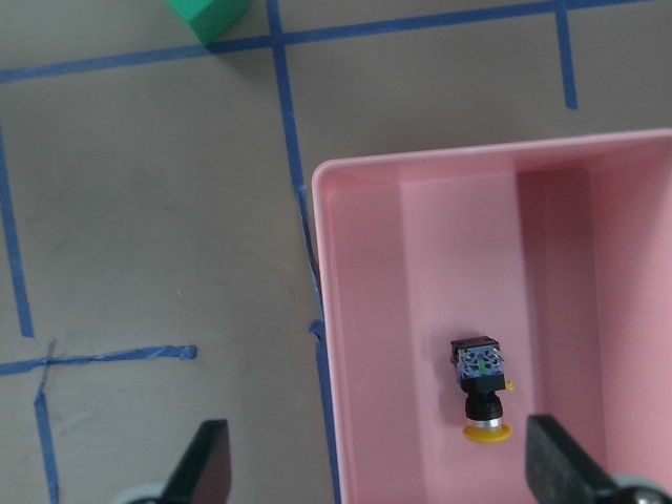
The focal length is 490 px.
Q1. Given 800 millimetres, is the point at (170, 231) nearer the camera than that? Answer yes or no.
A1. yes

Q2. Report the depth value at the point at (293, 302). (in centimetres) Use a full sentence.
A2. The z-distance from the camera to the point at (293, 302) is 40.3 centimetres.

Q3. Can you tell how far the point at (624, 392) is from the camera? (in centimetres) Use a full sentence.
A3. In this image, the depth of the point at (624, 392) is roughly 39.2 centimetres.

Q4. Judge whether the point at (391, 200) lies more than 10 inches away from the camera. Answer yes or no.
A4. yes

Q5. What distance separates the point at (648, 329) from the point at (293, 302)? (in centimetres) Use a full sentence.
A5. The estimated distance from the point at (293, 302) to the point at (648, 329) is 27.1 centimetres.

